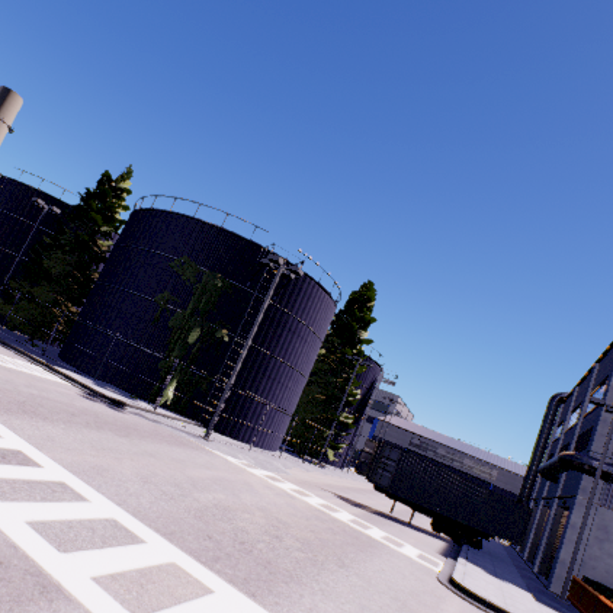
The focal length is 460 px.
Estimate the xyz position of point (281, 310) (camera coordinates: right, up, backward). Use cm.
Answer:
(-192, -26, -3136)

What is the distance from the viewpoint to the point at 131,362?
27964 millimetres

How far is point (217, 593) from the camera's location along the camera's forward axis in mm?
6597

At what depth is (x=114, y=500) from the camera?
837 cm

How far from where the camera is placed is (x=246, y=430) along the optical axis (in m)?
30.3

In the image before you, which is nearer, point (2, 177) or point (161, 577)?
point (161, 577)

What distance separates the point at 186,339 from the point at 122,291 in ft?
19.3

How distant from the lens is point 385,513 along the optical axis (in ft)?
92.3

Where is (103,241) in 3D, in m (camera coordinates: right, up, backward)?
(-19.39, 6.13, -42.22)

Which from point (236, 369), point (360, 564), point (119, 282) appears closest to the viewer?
point (360, 564)

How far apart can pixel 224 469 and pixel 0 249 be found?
3323cm

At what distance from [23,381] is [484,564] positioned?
72.6 feet

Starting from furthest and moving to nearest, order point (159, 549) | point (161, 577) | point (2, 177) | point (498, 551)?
point (2, 177), point (498, 551), point (159, 549), point (161, 577)

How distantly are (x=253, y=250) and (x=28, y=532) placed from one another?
1012 inches

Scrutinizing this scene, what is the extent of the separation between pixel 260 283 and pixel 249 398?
24.9 ft

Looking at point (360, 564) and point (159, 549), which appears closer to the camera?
point (159, 549)

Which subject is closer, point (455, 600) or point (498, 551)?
point (455, 600)

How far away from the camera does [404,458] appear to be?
26.4 m

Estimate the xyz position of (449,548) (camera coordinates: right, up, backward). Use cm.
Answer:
(735, -1280, -2533)

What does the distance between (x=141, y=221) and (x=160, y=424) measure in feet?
54.5

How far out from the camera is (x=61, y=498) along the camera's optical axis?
725cm

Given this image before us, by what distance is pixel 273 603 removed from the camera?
7.22 m

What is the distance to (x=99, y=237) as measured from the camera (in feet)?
124
